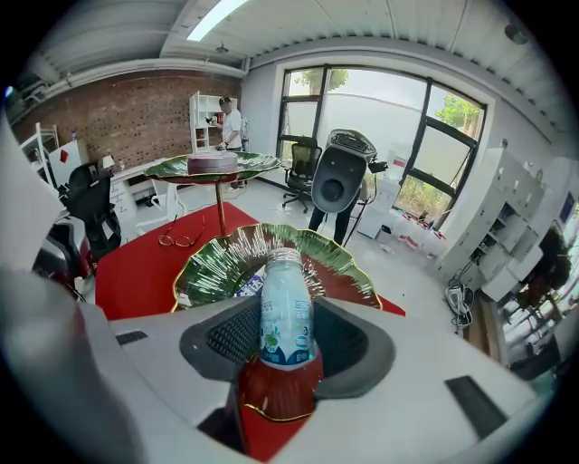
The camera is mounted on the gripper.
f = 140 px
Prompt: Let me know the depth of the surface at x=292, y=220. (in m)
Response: 2.055 m.

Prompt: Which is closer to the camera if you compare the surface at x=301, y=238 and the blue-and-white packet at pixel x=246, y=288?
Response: The blue-and-white packet at pixel x=246, y=288.

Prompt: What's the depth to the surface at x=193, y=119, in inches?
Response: 75.2 in.

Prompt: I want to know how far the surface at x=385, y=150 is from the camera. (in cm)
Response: 174.8 cm.

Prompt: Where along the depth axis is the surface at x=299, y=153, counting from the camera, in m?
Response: 2.183 m.

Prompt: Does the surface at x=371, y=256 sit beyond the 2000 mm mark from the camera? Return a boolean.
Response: False

